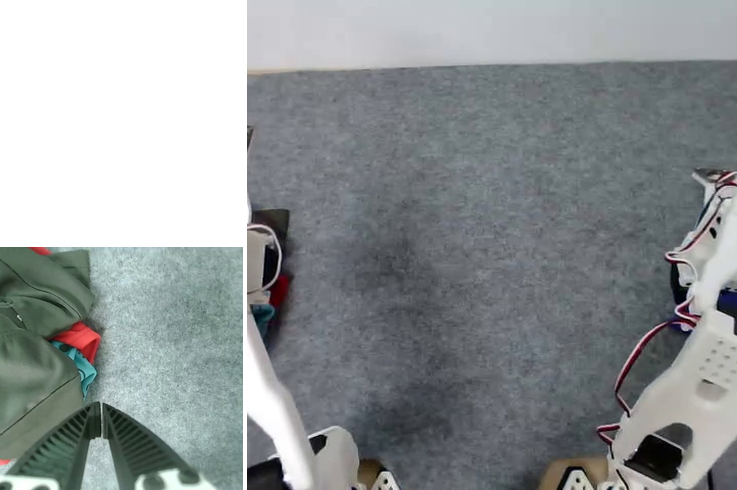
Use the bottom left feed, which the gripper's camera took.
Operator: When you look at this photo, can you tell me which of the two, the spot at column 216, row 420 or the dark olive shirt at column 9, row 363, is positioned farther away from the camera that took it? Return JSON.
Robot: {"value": "spot at column 216, row 420"}
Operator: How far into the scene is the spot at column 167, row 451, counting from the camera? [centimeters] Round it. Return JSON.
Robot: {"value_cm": 9}
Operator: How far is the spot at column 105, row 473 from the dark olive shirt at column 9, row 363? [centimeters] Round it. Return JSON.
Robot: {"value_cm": 18}
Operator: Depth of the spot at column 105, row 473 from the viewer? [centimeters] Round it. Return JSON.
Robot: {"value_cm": 27}
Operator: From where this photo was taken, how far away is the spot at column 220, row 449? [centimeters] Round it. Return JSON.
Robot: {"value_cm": 26}
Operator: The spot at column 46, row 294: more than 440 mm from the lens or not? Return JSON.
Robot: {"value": false}
